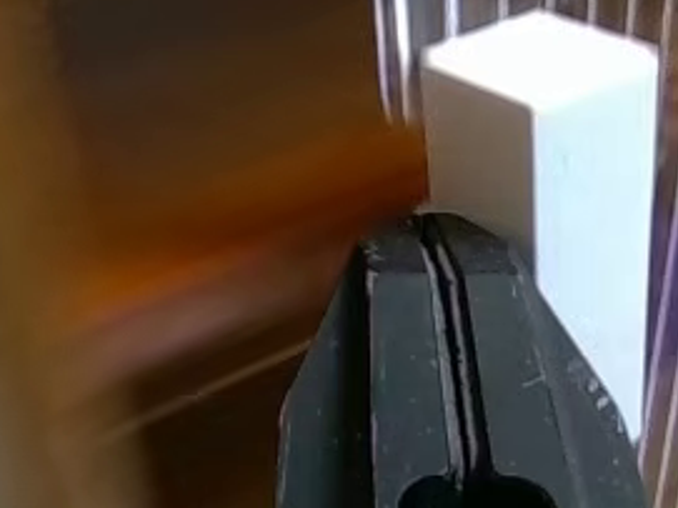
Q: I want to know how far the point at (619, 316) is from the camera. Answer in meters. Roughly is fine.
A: roughly 0.11 meters
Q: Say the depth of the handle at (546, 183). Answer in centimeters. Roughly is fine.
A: roughly 10 centimeters
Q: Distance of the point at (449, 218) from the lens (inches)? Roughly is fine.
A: roughly 4 inches
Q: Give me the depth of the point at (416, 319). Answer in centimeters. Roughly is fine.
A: roughly 8 centimeters
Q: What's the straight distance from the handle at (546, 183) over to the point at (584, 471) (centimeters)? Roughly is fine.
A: roughly 3 centimeters
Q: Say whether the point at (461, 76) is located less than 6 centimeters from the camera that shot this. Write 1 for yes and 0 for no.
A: 0
